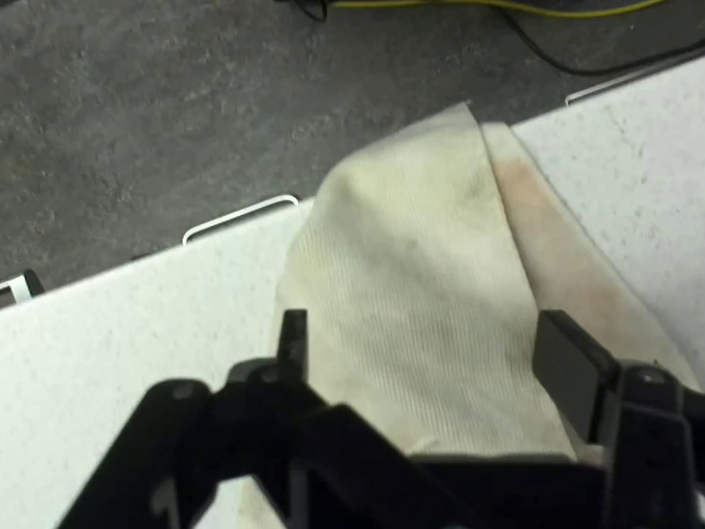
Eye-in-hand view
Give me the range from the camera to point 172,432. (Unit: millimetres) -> 99 millimetres
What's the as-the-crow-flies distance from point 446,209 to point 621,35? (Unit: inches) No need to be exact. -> 39 inches
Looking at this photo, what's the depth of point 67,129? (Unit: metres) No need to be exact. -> 1.31 metres
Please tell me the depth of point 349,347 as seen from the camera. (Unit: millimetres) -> 268 millimetres
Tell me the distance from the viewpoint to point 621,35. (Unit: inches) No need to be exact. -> 42 inches
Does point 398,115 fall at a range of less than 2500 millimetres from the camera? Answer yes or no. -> Yes
